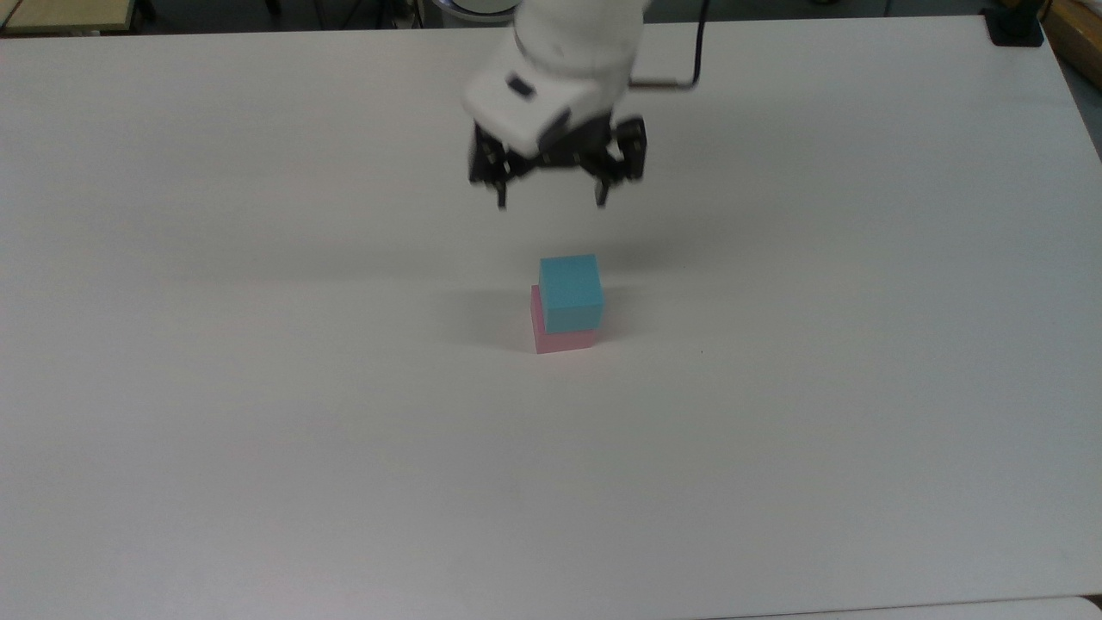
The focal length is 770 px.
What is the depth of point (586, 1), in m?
0.452
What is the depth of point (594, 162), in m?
0.638
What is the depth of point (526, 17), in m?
0.492
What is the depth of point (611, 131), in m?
0.627
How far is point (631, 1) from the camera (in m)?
0.463
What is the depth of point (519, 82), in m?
0.508
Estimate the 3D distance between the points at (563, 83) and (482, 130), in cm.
12.5
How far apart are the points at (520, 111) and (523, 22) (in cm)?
5.6
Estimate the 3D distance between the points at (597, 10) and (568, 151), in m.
0.143
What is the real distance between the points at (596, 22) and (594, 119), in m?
0.100
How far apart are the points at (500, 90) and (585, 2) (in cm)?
8.5
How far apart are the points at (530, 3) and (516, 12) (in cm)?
2.8
